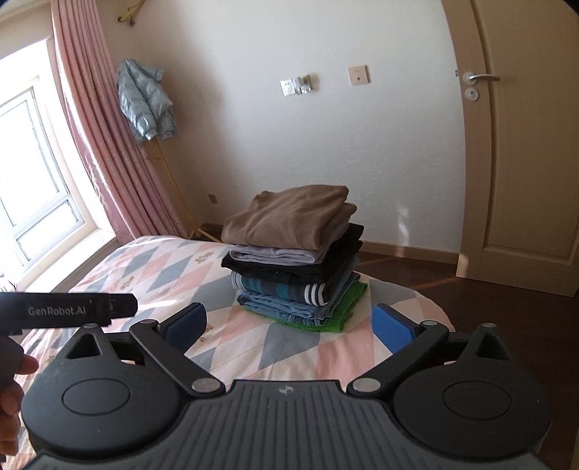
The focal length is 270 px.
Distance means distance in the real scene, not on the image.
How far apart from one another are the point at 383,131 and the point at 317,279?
40.97 inches

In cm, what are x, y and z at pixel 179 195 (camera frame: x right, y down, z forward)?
(-86.8, -40.8, 193.3)

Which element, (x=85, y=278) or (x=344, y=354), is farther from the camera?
(x=85, y=278)

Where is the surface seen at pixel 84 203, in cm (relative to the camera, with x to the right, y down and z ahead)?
(-194.5, -42.0, 195.9)

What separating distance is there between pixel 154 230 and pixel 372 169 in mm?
1590

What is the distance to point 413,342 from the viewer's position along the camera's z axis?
77 mm

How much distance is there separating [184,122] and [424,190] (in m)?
1.708

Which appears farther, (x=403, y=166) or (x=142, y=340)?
(x=403, y=166)

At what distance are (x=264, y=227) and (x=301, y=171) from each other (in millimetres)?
1158

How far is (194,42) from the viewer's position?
1299mm

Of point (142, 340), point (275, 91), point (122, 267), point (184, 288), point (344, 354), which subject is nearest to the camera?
point (142, 340)

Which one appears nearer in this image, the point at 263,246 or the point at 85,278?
the point at 263,246

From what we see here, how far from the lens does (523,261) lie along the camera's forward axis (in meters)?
1.024

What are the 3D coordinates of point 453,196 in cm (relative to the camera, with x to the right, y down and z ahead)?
(84.6, -27.3, 121.5)

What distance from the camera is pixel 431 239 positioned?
143.3cm

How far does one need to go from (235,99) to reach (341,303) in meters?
1.456

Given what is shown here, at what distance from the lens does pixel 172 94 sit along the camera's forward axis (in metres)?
1.634

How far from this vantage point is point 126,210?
1.647 meters

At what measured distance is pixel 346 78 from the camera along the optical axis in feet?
3.707

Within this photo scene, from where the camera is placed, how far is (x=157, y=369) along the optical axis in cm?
6.5

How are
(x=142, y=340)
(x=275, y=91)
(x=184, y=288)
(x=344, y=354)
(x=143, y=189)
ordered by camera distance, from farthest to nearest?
(x=143, y=189)
(x=275, y=91)
(x=184, y=288)
(x=344, y=354)
(x=142, y=340)

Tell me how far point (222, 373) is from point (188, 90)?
1.826 meters

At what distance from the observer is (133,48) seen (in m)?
1.395
